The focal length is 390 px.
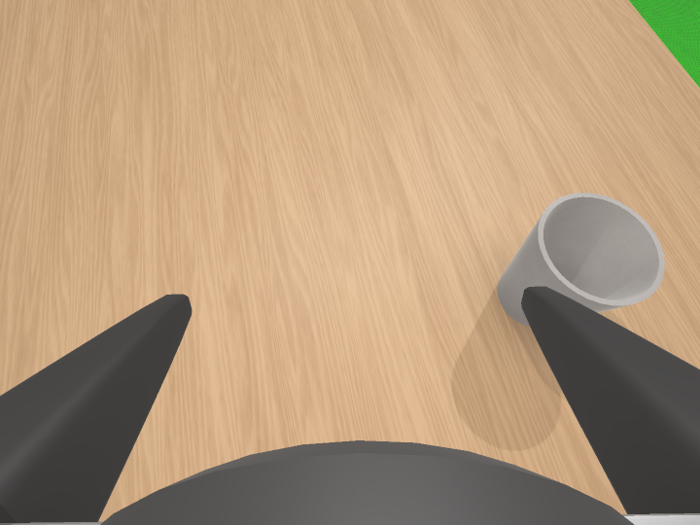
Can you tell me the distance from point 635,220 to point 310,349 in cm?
21.1

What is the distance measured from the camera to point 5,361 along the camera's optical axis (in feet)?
0.82

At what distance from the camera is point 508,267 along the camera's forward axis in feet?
0.86

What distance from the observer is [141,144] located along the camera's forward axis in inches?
12.80

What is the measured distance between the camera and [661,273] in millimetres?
204

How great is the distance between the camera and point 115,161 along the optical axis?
317mm

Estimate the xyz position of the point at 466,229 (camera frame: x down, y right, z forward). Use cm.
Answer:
(-2.6, 9.2, 30.5)

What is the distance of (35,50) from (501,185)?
1.468 ft

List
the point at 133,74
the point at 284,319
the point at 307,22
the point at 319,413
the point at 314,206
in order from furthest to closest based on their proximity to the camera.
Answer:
the point at 307,22, the point at 133,74, the point at 314,206, the point at 284,319, the point at 319,413

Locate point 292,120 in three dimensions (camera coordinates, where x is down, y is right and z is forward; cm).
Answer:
(-12.7, -5.2, 34.3)

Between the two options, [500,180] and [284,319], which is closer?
[284,319]

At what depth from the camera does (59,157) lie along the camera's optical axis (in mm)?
316

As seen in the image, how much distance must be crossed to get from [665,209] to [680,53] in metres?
1.88

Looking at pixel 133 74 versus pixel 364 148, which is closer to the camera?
pixel 364 148

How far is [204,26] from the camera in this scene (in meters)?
0.39

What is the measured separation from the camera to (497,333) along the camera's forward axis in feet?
0.89

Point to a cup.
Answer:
(585,256)

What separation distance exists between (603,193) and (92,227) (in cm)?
41.1
